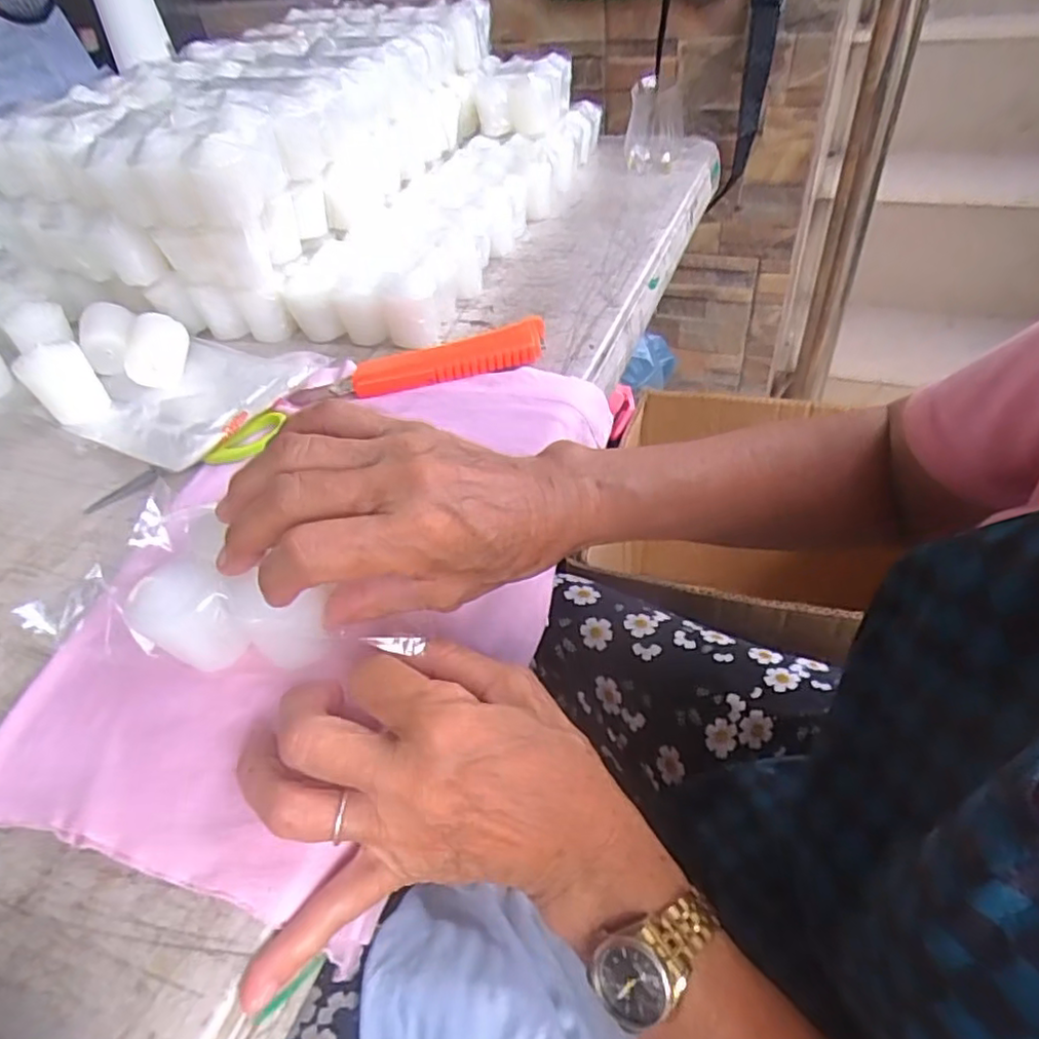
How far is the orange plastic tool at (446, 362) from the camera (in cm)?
43.3
